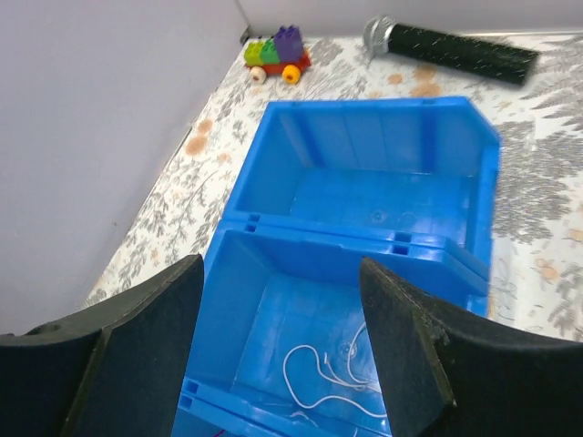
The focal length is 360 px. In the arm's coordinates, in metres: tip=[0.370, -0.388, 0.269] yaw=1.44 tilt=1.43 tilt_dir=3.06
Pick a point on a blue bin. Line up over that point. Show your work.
Blue bin: at (364, 241)
Spot straight below the gripper: (367, 363)
Error right in the image ≈ 0.023 m
Error up in the image ≈ 0.074 m
Image right, in the arm's axes = (cos(yaw), sin(yaw)) = (cos(1.44), sin(1.44)) = (0.130, 0.991)
Image up, in the arm's axes = (-sin(yaw), cos(yaw)) = (-0.991, 0.130)
Move = error right · image right + error up · image up = 0.023 · (0.130, 0.991) + 0.074 · (-0.991, 0.130) = (-0.070, 0.032) m
New position = tip + move = (0.370, -0.388) + (-0.070, 0.032) = (0.300, -0.356) m
Distance to move = √((-0.070)² + 0.032²) = 0.077 m
Already lined up (within 0.02 m)? 0.077 ≥ 0.02, so no
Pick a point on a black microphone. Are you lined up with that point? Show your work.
Black microphone: at (455, 50)
Spot straight below the gripper: (367, 363)
Error right in the image ≈ 0.160 m
Error up in the image ≈ 0.360 m
Image right, in the arm's axes = (cos(yaw), sin(yaw)) = (cos(1.44), sin(1.44)) = (0.130, 0.991)
Image up, in the arm's axes = (-sin(yaw), cos(yaw)) = (-0.991, 0.130)
Move = error right · image right + error up · image up = 0.160 · (0.130, 0.991) + 0.360 · (-0.991, 0.130) = (-0.336, 0.205) m
New position = tip + move = (0.370, -0.388) + (-0.336, 0.205) = (0.034, -0.183) m
Distance to move = √((-0.336)² + 0.205²) = 0.394 m
Lined up (within 0.02 m)? 0.394 ≥ 0.02, so no
